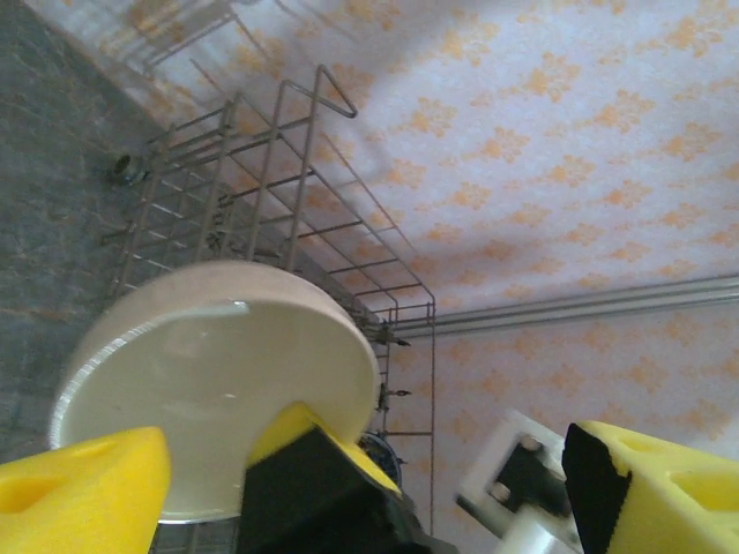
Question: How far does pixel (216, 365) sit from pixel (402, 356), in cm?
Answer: 78 cm

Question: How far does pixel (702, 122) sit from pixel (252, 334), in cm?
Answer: 52 cm

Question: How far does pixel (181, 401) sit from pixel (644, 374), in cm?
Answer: 76 cm

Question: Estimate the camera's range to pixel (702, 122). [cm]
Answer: 47 cm

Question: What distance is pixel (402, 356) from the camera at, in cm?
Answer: 96 cm

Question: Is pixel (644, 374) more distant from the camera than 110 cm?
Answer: no

